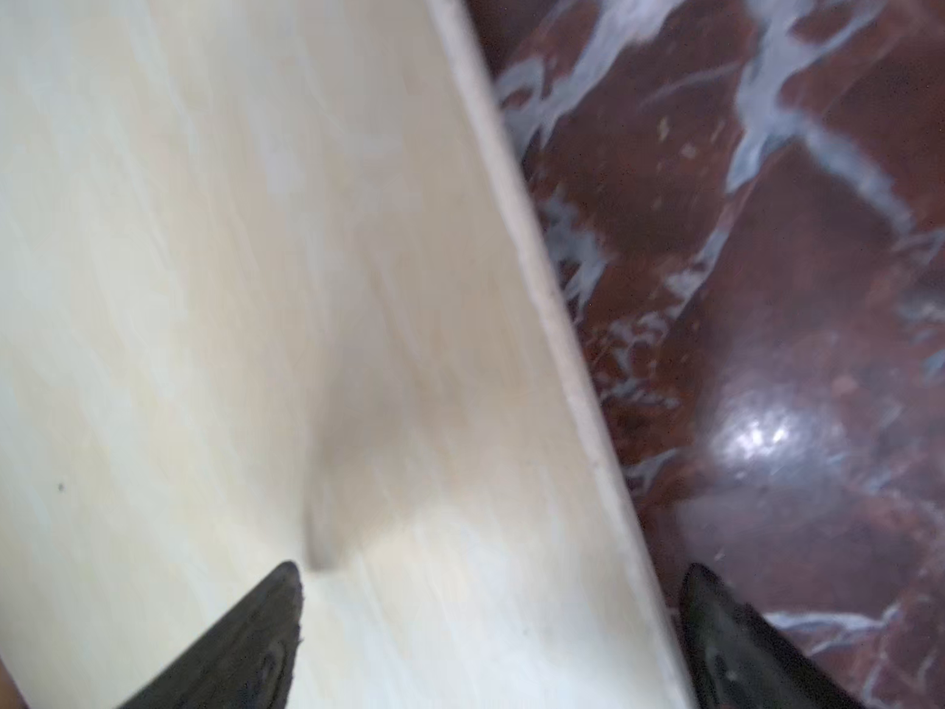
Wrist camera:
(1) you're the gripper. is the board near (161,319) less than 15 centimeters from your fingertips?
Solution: yes
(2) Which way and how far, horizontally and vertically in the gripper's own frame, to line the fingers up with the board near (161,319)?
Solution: left by 8.7 centimeters, up by 4.5 centimeters
